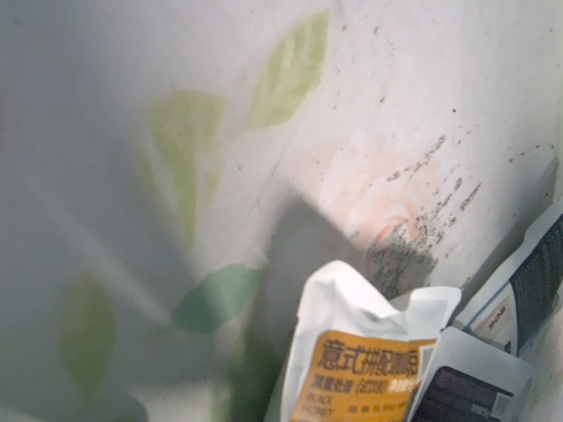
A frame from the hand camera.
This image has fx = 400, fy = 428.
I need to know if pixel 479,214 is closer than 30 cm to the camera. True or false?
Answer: True.
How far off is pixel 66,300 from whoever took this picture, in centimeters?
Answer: Roughly 6.8 cm.
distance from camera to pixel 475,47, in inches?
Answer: Approximately 6.0 in.
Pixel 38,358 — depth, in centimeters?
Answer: Estimated at 6.6 cm.
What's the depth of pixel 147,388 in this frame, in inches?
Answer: It's roughly 3.4 in from the lens.
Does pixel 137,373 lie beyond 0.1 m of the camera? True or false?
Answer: False.
